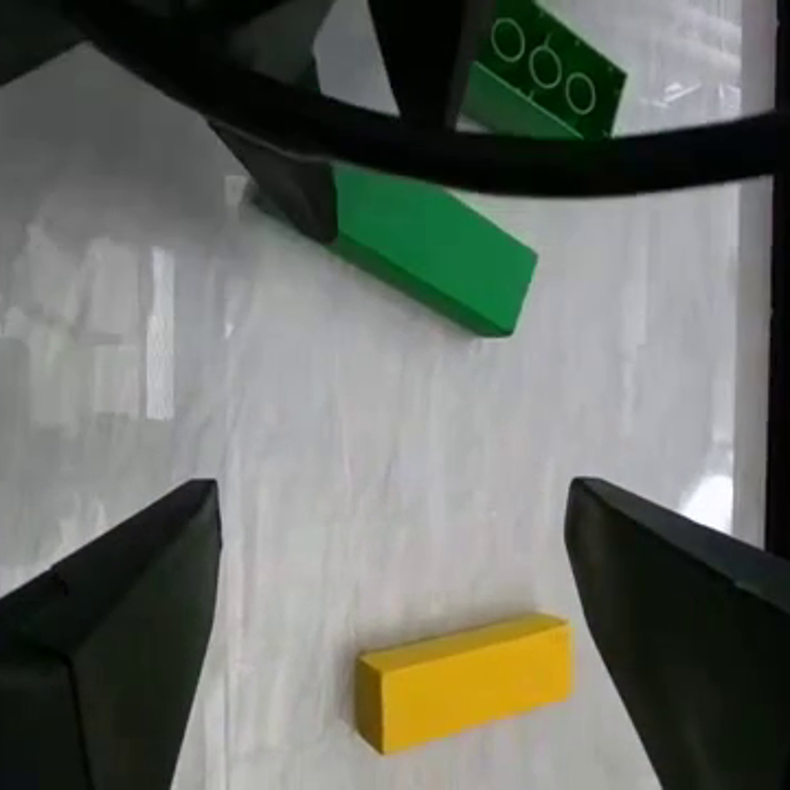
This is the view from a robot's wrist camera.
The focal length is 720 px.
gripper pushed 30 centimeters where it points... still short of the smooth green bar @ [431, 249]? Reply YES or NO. NO.
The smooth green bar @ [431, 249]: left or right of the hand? Right.
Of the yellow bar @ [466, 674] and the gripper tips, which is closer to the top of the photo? The gripper tips.
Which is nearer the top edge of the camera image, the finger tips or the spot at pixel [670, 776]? The finger tips.
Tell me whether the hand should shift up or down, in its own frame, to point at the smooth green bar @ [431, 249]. Up.
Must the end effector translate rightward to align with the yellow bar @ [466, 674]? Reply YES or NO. YES.
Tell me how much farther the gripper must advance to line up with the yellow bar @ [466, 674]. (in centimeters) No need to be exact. Approximately 8 centimeters.
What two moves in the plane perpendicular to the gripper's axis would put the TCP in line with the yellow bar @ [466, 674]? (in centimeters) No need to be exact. Right: 4 centimeters, then down: 10 centimeters.
